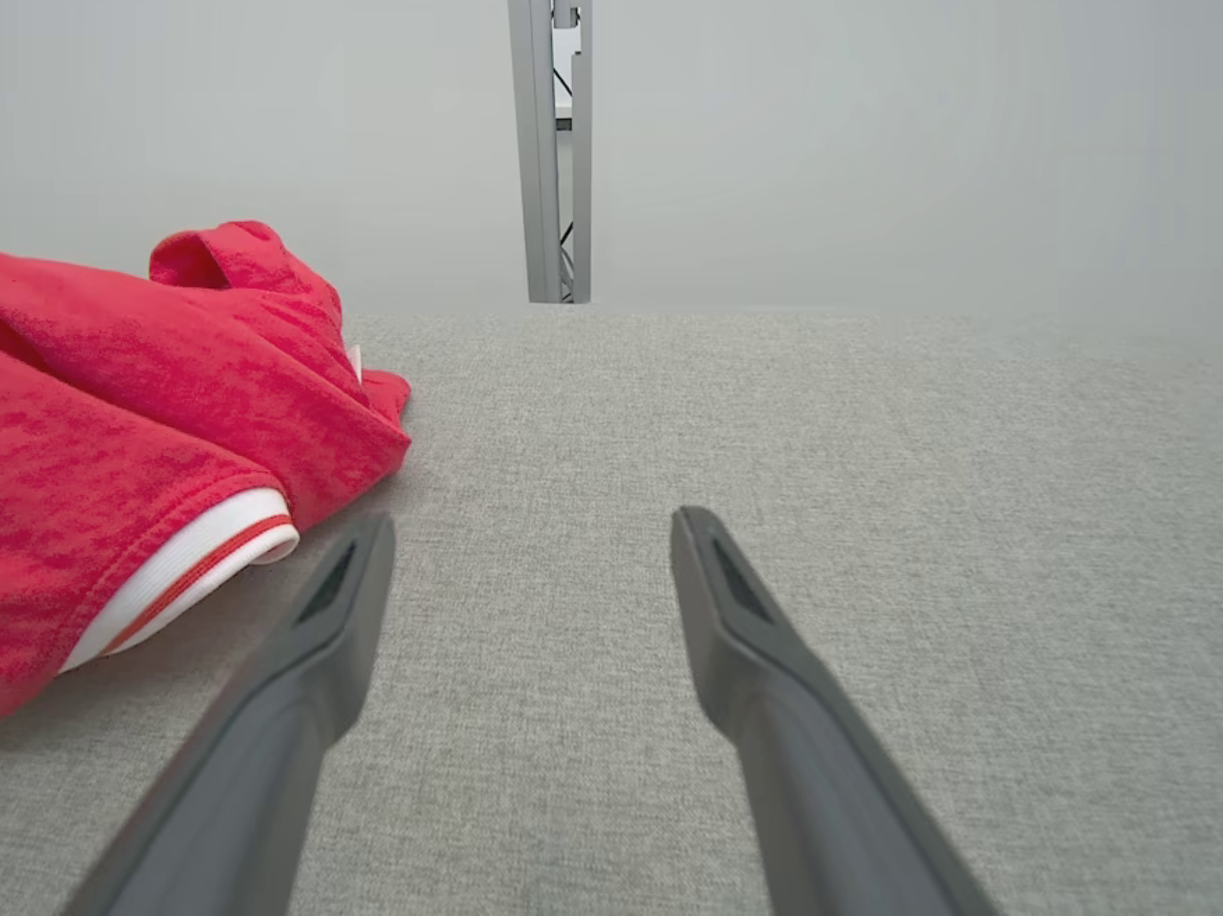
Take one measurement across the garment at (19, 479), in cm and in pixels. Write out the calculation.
Actual size ≈ 11.3 cm
Edge pixels: (14, 256), (24, 700)
Size in pixels = √((24 − 14)² + (700 − 256)²) = 444 px
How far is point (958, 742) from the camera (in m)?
0.17
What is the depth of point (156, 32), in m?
0.62
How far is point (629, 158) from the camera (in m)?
0.65
